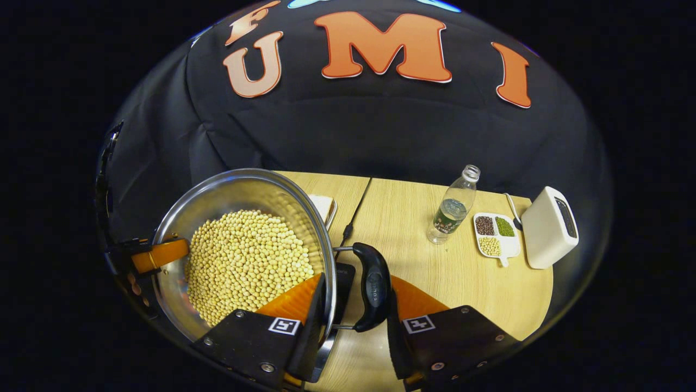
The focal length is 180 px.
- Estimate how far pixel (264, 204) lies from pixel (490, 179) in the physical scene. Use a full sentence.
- A straight line from pixel (490, 179) to pixel (264, 204) would be 22.6 inches long.
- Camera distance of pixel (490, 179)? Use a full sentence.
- By my estimate, pixel (490, 179) is 15.5 inches from the camera.
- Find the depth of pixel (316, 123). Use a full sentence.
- The estimated depth of pixel (316, 123) from the camera is 17.1 inches.
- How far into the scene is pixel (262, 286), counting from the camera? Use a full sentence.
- Pixel (262, 286) is at a depth of 5.9 inches.
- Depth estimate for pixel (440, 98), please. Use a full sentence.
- The distance from the camera to pixel (440, 98) is 11.6 inches.
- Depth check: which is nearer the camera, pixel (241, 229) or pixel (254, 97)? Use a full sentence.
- Of the two, pixel (241, 229) and pixel (254, 97), the one nearest the camera is pixel (241, 229).
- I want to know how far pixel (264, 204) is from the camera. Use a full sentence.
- The depth of pixel (264, 204) is 7.7 inches.
